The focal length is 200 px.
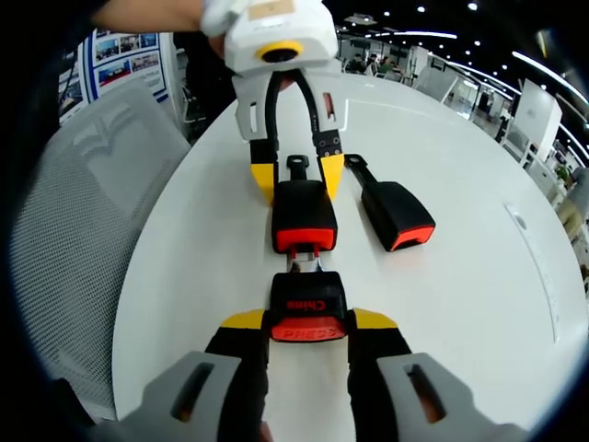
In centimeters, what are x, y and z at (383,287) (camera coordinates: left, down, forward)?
(-6.5, 4.9, 13.9)

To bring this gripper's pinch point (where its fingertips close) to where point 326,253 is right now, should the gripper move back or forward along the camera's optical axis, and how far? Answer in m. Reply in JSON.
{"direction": "forward", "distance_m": 0.035}

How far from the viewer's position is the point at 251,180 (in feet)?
0.73

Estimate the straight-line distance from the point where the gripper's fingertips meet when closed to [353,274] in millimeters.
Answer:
49

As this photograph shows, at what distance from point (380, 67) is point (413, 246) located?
5.67m

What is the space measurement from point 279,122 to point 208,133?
147mm

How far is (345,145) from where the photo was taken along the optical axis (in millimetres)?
283

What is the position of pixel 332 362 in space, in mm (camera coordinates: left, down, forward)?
(-21, 91, 105)

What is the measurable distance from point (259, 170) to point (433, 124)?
56.1 centimetres

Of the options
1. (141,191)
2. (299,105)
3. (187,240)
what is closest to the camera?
(187,240)

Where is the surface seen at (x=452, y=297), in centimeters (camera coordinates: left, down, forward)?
(-13.5, 6.5, 12.7)

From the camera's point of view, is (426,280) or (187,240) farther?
(187,240)

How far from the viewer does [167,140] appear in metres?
0.25

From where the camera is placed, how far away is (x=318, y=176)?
9.00 inches

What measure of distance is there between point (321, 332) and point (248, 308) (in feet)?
0.19

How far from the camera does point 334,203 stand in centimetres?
19.8

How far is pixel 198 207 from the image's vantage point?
19.6 centimetres

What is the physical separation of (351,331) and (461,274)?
0.462 feet

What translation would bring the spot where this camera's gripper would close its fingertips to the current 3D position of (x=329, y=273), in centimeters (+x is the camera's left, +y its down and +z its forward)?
(-1.5, -3.0, 0.3)

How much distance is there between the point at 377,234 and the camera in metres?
0.17

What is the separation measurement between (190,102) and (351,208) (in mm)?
1734

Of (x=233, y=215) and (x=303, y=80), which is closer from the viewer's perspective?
(x=303, y=80)

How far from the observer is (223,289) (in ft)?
0.46

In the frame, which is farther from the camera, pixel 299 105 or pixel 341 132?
pixel 299 105

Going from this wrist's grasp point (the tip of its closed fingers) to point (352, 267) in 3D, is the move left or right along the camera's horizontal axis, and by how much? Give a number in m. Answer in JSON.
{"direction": "right", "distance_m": 0.038}

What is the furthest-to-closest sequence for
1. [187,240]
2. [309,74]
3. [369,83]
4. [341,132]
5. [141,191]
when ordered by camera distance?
[369,83], [341,132], [141,191], [187,240], [309,74]

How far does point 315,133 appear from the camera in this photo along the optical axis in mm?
155
